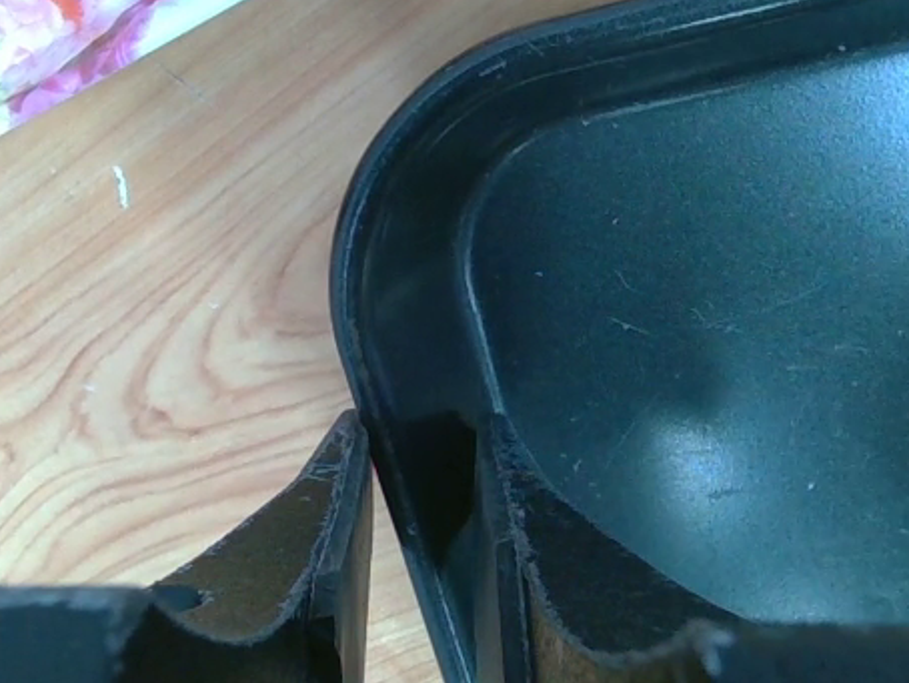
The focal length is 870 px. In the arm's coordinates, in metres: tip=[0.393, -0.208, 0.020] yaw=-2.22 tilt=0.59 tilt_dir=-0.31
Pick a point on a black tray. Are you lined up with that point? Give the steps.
Black tray: at (803, 233)
Where the gripper would land: (426, 431)
Gap right in the image ≈ 0.057 m
Gap up in the image ≈ 0.037 m
Image right, in the arm's axes = (cos(yaw), sin(yaw)) = (cos(-2.22), sin(-2.22)) = (-0.605, -0.797)
Image up, in the arm's axes = (-sin(yaw), cos(yaw)) = (0.797, -0.605)
Move = gap right · image right + gap up · image up = 0.057 · (-0.605, -0.797) + 0.037 · (0.797, -0.605) = (-0.005, -0.068) m
Target = tip + move = (0.393, -0.208) + (-0.005, -0.068) = (0.388, -0.276) m
Length of the move = √((-0.005)² + (-0.068)²) = 0.068 m
Lined up (within 0.02 m)? 0.068 ≥ 0.02, so no
